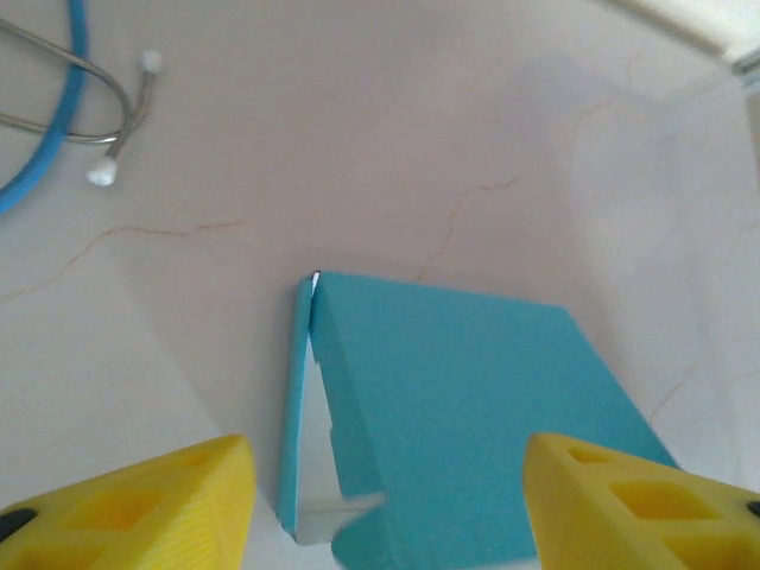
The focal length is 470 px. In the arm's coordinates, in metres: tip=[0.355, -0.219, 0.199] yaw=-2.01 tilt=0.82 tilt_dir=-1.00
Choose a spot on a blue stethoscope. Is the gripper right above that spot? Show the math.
Blue stethoscope: at (74, 71)
Spot straight below the gripper: (220, 416)
Gap right in the image ≈ -0.087 m
Gap up in the image ≈ 0.176 m
Image right, in the arm's axes = (cos(yaw), sin(yaw)) = (cos(-2.01), sin(-2.01)) = (-0.425, -0.905)
Image up, in the arm's axes = (-sin(yaw), cos(yaw)) = (0.905, -0.425)
Move = gap right × image right + gap up × image up = -0.087 × (-0.425, -0.905) + 0.176 × (0.905, -0.425) = (0.196, 0.004) m
Target = tip + move = (0.355, -0.219) + (0.196, 0.004) = (0.551, -0.215) m
Length of the move = √(0.196² + 0.004²) = 0.196 m
Lined up (within 0.02 m)? 0.196 ≥ 0.02, so no
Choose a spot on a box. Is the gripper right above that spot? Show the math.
Box: at (475, 403)
Spot straight below the gripper: (220, 416)
Gap right in the image ≈ 0.107 m
Gap up in the image ≈ 0.006 m
Image right, in the arm's axes = (cos(yaw), sin(yaw)) = (cos(-2.01), sin(-2.01)) = (-0.425, -0.905)
Image up, in the arm's axes = (-sin(yaw), cos(yaw)) = (0.905, -0.425)
Move = gap right × image right + gap up × image up = 0.107 × (-0.425, -0.905) + 0.006 × (0.905, -0.425) = (-0.040, -0.099) m
Target = tip + move = (0.355, -0.219) + (-0.040, -0.099) = (0.315, -0.318) m
Length of the move = √((-0.040)² + (-0.099)²) = 0.107 m
Lined up (within 0.02 m)? 0.107 ≥ 0.02, so no
